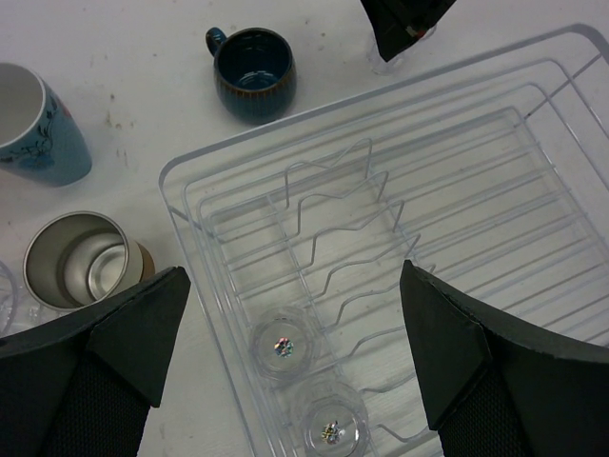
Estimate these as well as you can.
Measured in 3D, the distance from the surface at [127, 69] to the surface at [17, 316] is 280 millimeters.
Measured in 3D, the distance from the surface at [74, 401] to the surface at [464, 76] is 486 millimeters.
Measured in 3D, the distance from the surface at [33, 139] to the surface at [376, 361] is 343 millimeters.
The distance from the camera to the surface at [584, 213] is 401 millimeters.
